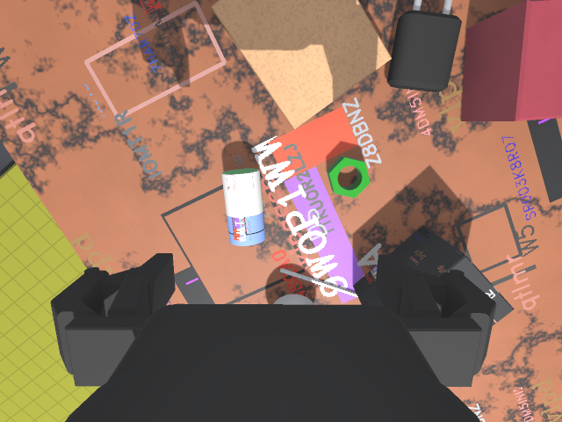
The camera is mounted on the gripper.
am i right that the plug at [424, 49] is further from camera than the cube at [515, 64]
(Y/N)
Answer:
Y
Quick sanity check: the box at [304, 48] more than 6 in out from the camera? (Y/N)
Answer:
Y
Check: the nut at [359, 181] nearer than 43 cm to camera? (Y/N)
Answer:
Y
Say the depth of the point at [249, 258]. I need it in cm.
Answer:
26.5 cm
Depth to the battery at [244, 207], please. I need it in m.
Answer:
0.228 m
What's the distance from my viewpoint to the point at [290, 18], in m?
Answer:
0.202 m
